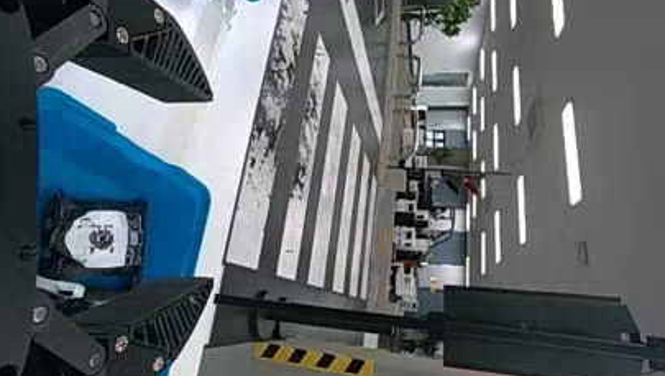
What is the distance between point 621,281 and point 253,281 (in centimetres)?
310.6

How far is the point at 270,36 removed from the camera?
0.761 metres

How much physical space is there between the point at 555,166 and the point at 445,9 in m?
5.939

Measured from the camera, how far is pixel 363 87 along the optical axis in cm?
539.7

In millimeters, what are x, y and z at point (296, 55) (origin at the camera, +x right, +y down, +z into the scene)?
(-286, -1062, 2838)

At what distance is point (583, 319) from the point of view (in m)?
1.399

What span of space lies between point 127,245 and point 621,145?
3987 millimetres

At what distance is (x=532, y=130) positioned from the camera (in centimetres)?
597.0

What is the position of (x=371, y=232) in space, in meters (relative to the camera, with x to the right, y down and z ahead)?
(0.754, 0.843, 6.802)

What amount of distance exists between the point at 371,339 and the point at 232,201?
720.4 cm

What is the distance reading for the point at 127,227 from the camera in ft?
1.246

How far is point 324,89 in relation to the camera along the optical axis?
3558 millimetres

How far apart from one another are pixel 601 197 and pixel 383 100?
4.688 m

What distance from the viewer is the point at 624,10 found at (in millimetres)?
3259

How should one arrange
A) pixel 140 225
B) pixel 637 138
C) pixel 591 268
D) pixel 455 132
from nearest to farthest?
pixel 140 225 → pixel 637 138 → pixel 591 268 → pixel 455 132

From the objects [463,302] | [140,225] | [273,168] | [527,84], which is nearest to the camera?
[140,225]

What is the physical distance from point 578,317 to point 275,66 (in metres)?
2.222

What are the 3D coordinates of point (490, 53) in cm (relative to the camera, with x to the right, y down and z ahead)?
(408.5, -349.5, 911.7)

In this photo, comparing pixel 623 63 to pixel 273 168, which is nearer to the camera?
pixel 273 168

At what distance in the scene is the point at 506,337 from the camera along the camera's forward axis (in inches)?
54.82

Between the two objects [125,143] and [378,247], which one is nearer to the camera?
[125,143]

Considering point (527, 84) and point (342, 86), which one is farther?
point (527, 84)

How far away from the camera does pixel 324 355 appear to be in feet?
7.264
